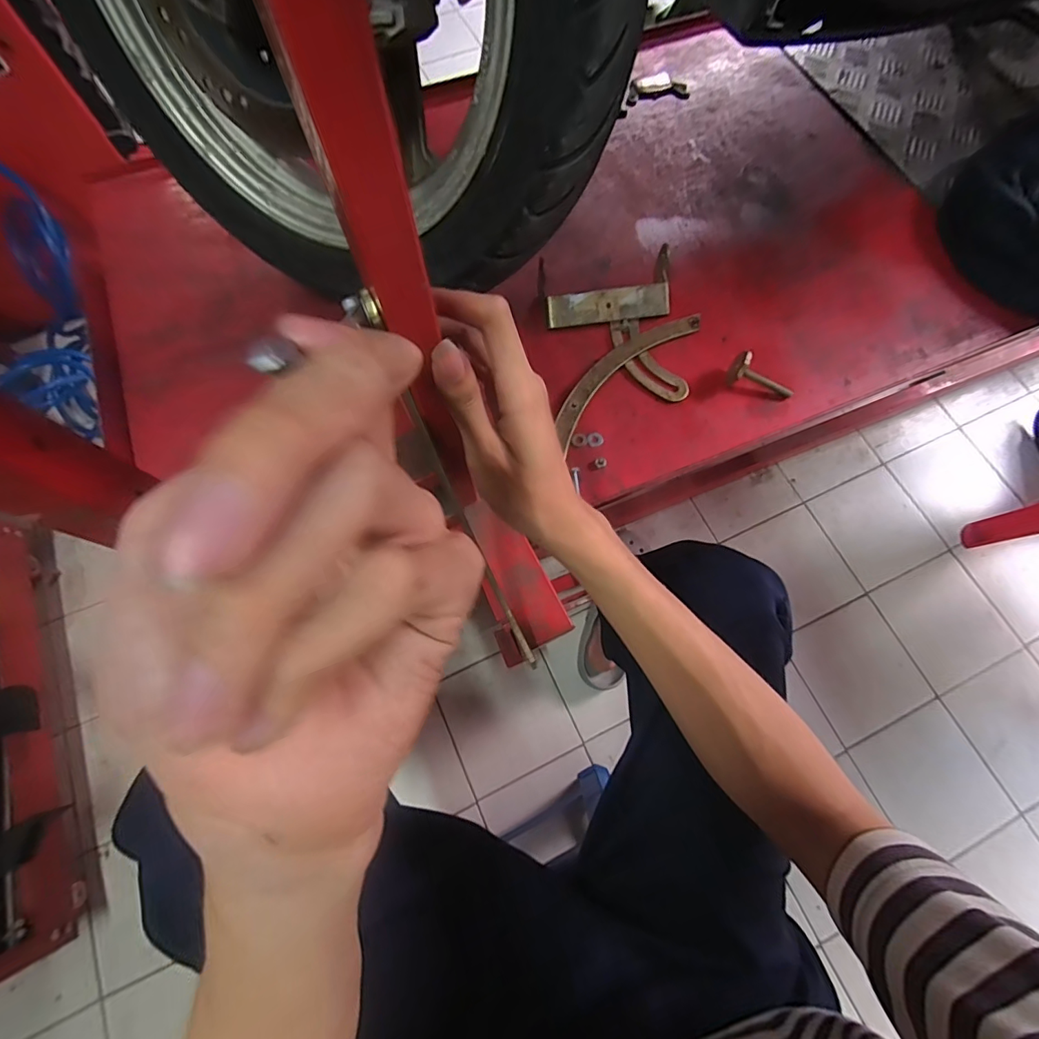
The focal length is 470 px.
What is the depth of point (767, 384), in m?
0.439
